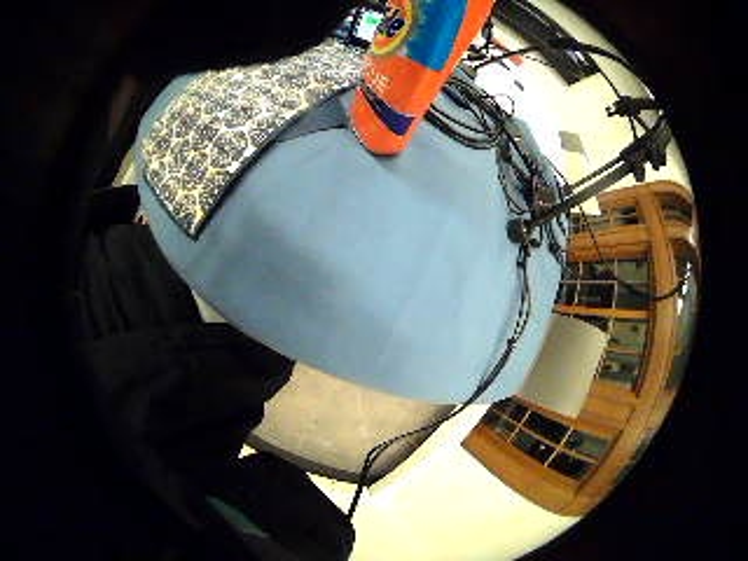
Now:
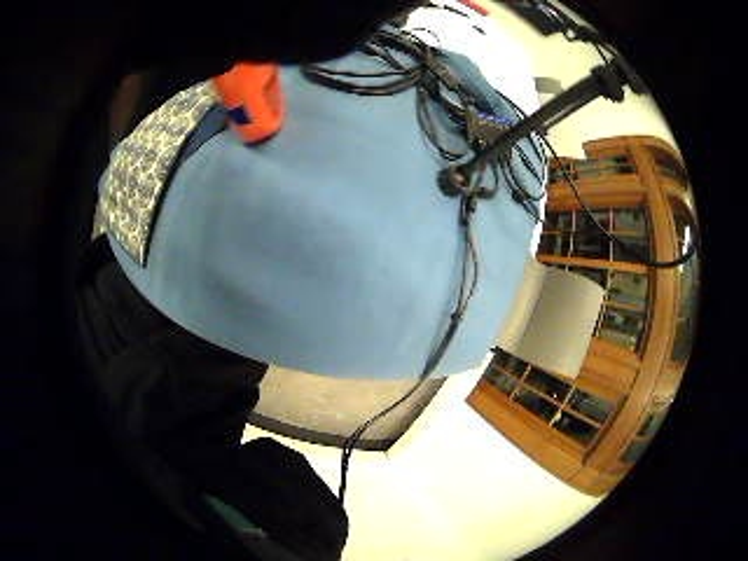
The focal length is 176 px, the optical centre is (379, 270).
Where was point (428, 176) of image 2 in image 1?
[499, 223]
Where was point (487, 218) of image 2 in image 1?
[535, 264]
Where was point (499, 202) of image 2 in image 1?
[542, 251]
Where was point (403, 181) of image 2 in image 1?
[486, 225]
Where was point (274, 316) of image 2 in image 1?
[370, 331]
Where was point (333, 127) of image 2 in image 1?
[441, 166]
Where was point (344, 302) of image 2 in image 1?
[436, 324]
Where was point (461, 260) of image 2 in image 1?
[517, 296]
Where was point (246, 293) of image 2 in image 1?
[345, 302]
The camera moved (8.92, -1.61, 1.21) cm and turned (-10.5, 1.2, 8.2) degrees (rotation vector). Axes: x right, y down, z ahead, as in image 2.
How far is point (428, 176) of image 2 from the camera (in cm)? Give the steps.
In image 1: (499, 223)
Lens distortion: too large to triangulate
Depth by eye ≈ 17.2 cm
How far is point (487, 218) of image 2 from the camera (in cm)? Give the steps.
In image 1: (535, 264)
Lens distortion: too large to triangulate
Depth by eye ≈ 20.9 cm
